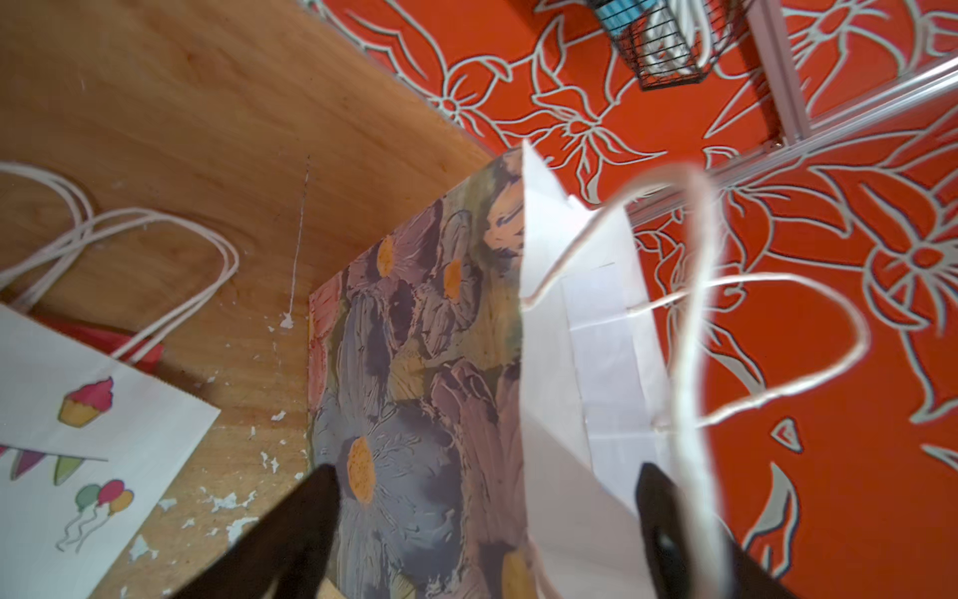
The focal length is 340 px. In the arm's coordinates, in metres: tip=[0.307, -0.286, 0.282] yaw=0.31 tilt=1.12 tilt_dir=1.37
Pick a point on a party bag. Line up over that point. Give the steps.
Party bag: at (484, 406)
Going straight down, the gripper lands at: (251, 465)
Offset right in the picture: about 0.027 m
Offset up in the picture: about 0.023 m
Picture right, in the arm's axes = (cos(yaw), sin(yaw)) = (cos(0.31), sin(0.31)) = (0.952, 0.305)
Picture up, in the arm's axes = (-sin(yaw), cos(yaw)) = (-0.305, 0.952)
Move = offset right * picture right + offset up * picture up = 0.027 * (0.952, 0.305) + 0.023 * (-0.305, 0.952) = (0.019, 0.030) m
Goal = tip + move = (0.307, -0.286) + (0.019, 0.030) = (0.326, -0.256) m
Distance to move = sqrt(0.019^2 + 0.030^2) = 0.036 m
Lined up already (within 0.02 m)? 0.036 >= 0.02, so no
